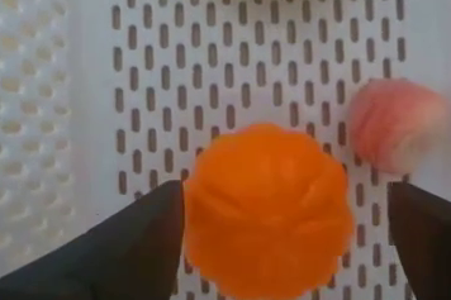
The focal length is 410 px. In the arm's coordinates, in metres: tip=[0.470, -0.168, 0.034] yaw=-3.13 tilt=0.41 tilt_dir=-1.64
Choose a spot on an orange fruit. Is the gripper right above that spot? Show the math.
Orange fruit: pixel (267, 210)
Going straight down, the gripper lands at: (277, 206)
Offset right in the picture: about -0.003 m
Offset up in the picture: about -0.001 m
Picture right, in the arm's axes = (cos(yaw), sin(yaw)) = (cos(-3.13), sin(-3.13)) = (-1.000, -0.012)
Picture up, in the arm's axes = (-sin(yaw), cos(yaw)) = (0.012, -1.000)
Move = offset right * picture right + offset up * picture up = -0.003 * (-1.000, -0.012) + (-0.001) * (0.012, -1.000) = (0.003, 0.001) m
Goal = tip + move = (0.470, -0.168) + (0.003, 0.001) = (0.473, -0.167) m
Length of the move = sqrt(0.003^2 + 0.001^2) = 0.003 m
Lined up (within 0.02 m)? 0.003 < 0.02, so yes
